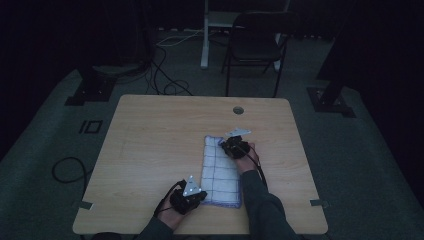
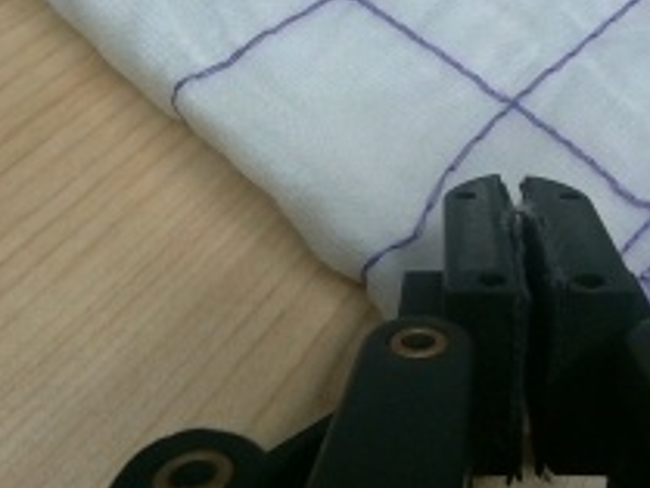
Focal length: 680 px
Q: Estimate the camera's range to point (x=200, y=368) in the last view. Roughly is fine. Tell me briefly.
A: 11 centimeters from the camera.
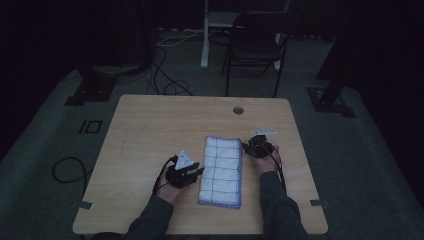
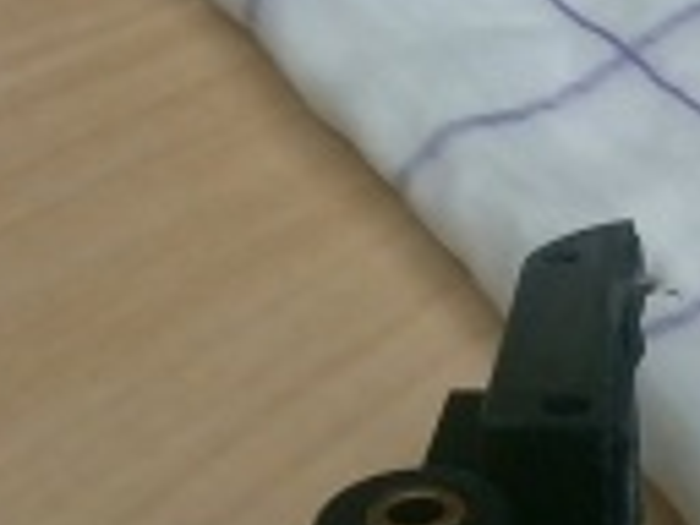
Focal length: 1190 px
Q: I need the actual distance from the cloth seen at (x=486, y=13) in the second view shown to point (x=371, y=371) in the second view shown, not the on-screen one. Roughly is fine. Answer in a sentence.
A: They're about 10 centimeters apart.
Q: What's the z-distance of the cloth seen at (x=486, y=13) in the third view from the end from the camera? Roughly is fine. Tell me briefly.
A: Looks like 14 centimeters.
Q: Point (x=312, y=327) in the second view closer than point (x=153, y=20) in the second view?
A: Yes
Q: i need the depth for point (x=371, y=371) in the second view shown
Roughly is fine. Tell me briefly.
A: 7 centimeters, roughly.
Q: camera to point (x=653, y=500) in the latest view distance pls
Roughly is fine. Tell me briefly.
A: About 15 centimeters.
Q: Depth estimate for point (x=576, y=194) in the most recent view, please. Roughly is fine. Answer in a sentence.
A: It's roughly 18 centimeters from the lens.
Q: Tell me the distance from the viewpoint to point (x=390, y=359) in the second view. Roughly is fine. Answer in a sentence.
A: It's roughly 7 centimeters from the lens.
